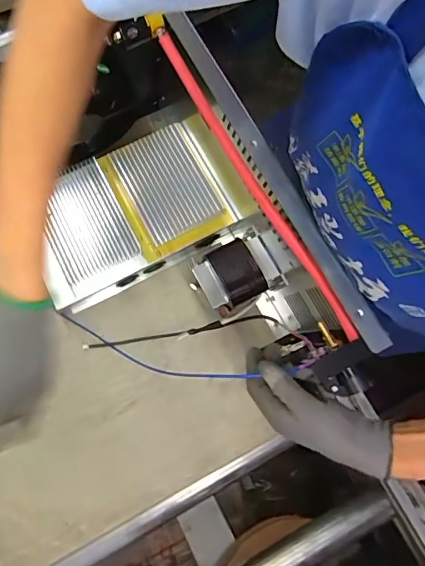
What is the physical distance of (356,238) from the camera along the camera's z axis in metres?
0.390

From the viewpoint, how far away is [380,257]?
0.380 m

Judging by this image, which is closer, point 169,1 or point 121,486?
point 169,1

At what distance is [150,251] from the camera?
2.207ft

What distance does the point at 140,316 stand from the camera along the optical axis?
72.6cm

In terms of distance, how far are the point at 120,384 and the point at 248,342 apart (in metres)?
0.217

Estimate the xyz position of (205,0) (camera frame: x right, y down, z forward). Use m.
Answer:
(-0.005, -0.198, 0.283)

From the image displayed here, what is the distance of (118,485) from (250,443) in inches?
8.48

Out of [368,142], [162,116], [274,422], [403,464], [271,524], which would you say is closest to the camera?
[368,142]

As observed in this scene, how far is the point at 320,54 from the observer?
32.4 cm

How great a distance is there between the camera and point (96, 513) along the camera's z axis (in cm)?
68.1

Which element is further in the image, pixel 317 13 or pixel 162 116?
pixel 162 116

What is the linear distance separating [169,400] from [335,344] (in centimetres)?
31.5

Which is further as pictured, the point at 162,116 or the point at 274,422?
the point at 162,116

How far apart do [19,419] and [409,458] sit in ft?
1.176

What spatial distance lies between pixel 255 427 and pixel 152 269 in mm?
298

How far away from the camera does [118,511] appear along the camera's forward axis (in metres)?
0.689

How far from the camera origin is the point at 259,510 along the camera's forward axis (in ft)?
4.191

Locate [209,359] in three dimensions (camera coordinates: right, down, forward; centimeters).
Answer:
(-1.4, 11.8, 73.8)

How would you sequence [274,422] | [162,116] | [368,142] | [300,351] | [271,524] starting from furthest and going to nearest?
1. [271,524]
2. [162,116]
3. [300,351]
4. [274,422]
5. [368,142]

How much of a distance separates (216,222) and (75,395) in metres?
0.356

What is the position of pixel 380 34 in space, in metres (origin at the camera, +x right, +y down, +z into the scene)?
(0.092, -0.141, 0.250)

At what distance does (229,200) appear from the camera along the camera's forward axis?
69.9 cm
